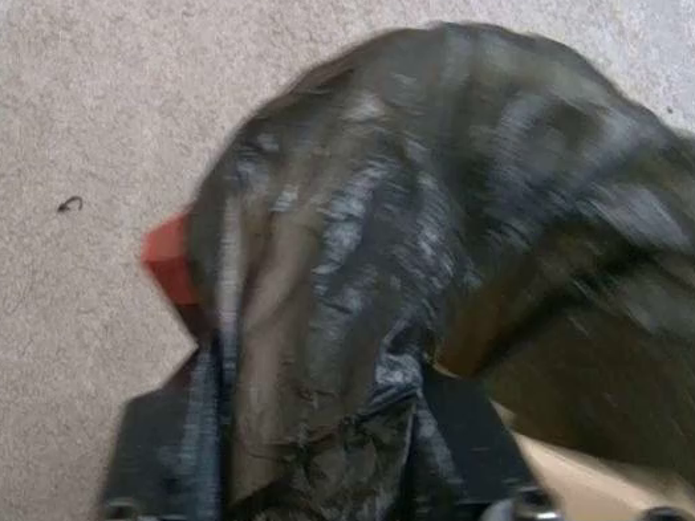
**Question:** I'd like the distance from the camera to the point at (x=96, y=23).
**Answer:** About 54.6 cm

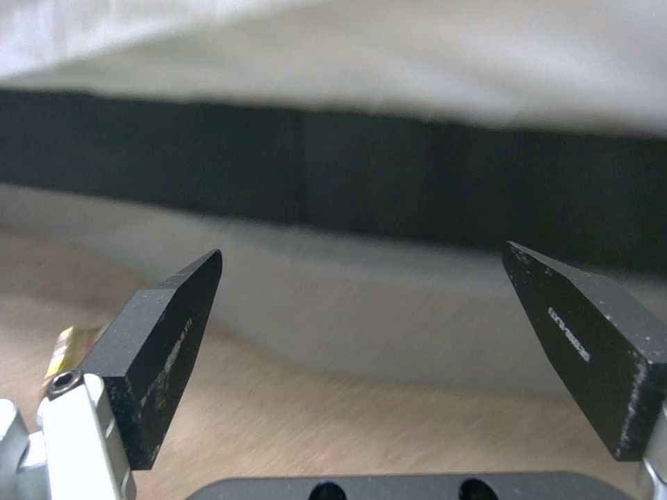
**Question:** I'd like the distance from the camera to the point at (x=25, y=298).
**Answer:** About 63.5 cm

